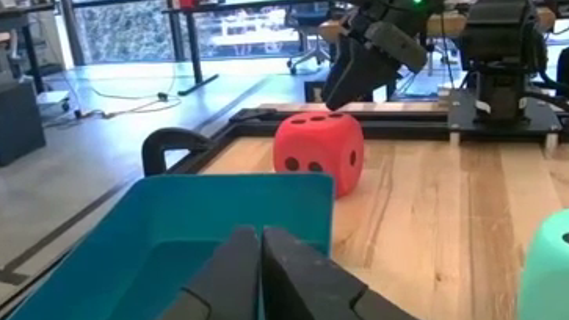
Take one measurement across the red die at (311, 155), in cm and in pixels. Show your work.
True size ≈ 10.0 cm
Edge pixels: (273, 155), (362, 155)
Apparent size = 362 - 273 = 89 px
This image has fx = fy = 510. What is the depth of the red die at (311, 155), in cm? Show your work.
Distance from the camera = focal length × true size / apparent size = 510 × 10.0 / 89 = 57.3 cm
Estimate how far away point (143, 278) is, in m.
0.45
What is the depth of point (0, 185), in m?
3.17
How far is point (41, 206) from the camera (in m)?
2.79
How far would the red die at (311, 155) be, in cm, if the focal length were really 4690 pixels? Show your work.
Distance from the camera = focal length × true size / apparent size = 4690 × 10.0 / 89 = 527.0 cm
